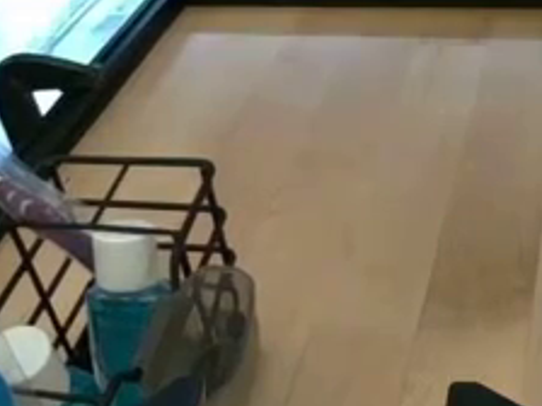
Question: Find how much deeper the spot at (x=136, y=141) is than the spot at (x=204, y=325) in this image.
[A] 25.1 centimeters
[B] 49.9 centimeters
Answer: A

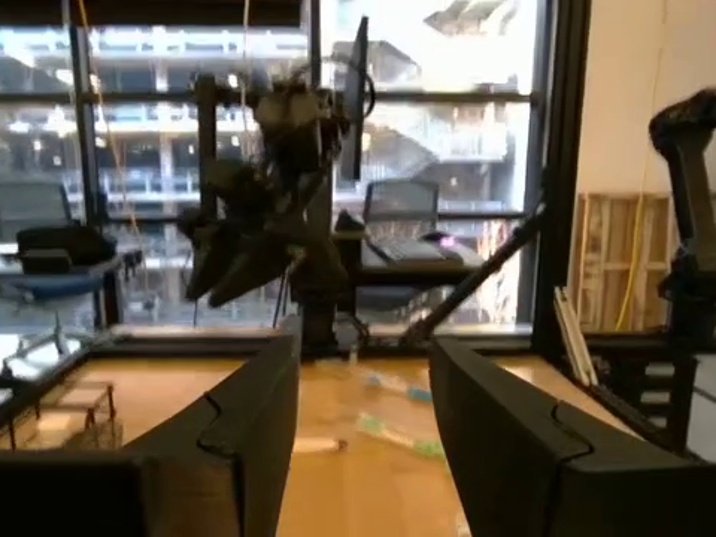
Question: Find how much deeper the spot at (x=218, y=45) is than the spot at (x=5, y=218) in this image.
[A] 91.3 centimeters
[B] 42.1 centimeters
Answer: B

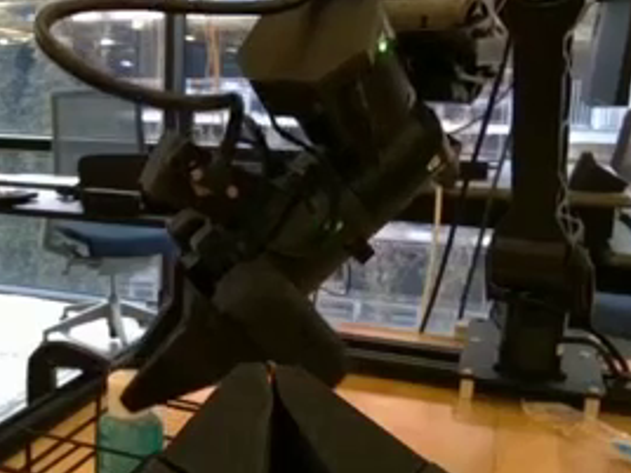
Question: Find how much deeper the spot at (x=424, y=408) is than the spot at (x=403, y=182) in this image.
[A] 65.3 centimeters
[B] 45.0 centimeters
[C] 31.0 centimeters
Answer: C

